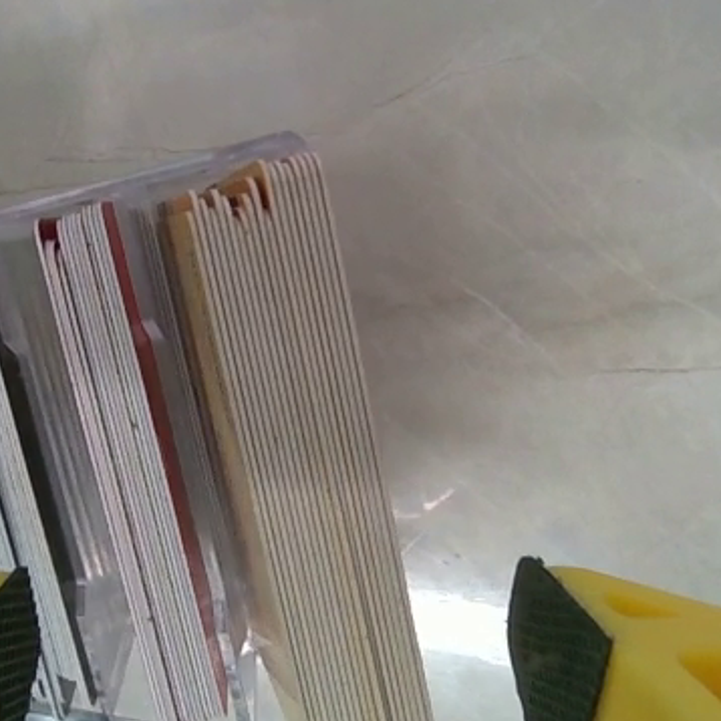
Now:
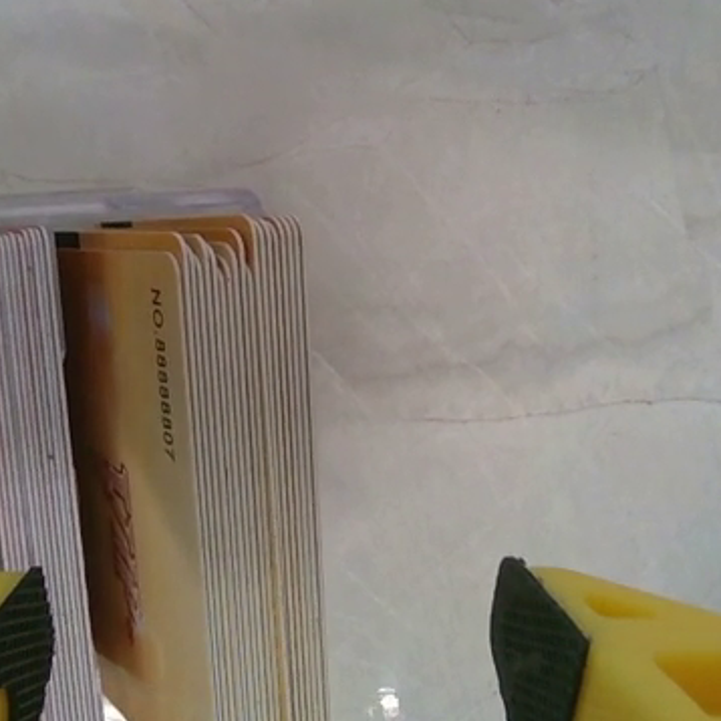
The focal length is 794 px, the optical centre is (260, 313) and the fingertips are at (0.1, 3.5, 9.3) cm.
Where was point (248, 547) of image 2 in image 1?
[307, 517]
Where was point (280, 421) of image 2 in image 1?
[326, 379]
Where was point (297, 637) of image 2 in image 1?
[380, 617]
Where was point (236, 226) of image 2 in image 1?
[253, 174]
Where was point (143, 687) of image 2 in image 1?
[281, 652]
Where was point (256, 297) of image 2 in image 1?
[279, 245]
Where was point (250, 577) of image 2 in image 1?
[315, 549]
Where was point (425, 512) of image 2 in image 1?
[641, 480]
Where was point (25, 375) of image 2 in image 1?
[99, 347]
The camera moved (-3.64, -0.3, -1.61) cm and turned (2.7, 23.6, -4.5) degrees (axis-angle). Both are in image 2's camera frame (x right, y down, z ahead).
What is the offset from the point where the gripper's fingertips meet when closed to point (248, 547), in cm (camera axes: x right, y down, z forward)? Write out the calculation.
Match in image 1: (307, 517)
Lens distortion: small
With the camera's turn undone = (307, 517) rotated by (-2.7, -23.6, 4.5) degrees = (-54, 563)
Parallax in x = -54 - 248 = -302 px
Pixels from centre = -54 - 260 = -314 px
Depth = (focal length * move right - pixels from centre * move ahead) / parallax = (794 * (-3.64) - (-314) * (-1.61)) / (-302) = (-2890.16 - 505.54) / (-302) = -3395.7 / (-302) = 11.2 cm
Right of the camera = (x - centre x) * depth / focal length = (248 - 260) * 11.2 / 794 = -0.2 cm
Down from the camera = (y - centre y) * depth / focal length = (547 - 313) * 11.2 / 794 = 3.3 cm
Offset = (right, down, depth) - fingertips = (-0.2, 3.3, 11.2) - (0.1, 3.5, 9.3) = (-0.3, -0.2, 1.9) cm
Between the fingers? no
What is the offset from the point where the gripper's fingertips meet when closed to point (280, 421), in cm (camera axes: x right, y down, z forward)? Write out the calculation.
Match in image 1: (326, 379)
Lens distortion: small
With the camera's turn undone = (326, 379) rotated by (-2.7, -23.6, 4.5) degrees = (-19, 414)
Parallax in x = -19 - 280 = -299 px
Pixels from centre = -19 - 260 = -279 px
Depth = (focal length * move right - pixels from centre * move ahead) / parallax = (794 * (-3.64) - (-279) * (-1.61)) / (-299) = (-2890.16 - 449.19) / (-299) = -3339.35 / (-299) = 11.2 cm
Right of the camera = (x - centre x) * depth / focal length = (280 - 260) * 11.2 / 794 = 0.3 cm
Down from the camera = (y - centre y) * depth / focal length = (421 - 313) * 11.2 / 794 = 1.5 cm
Offset = (right, down, depth) - fingertips = (0.3, 1.5, 11.2) - (0.1, 3.5, 9.3) = (0.2, -2.0, 1.9) cm
Between the fingers? no
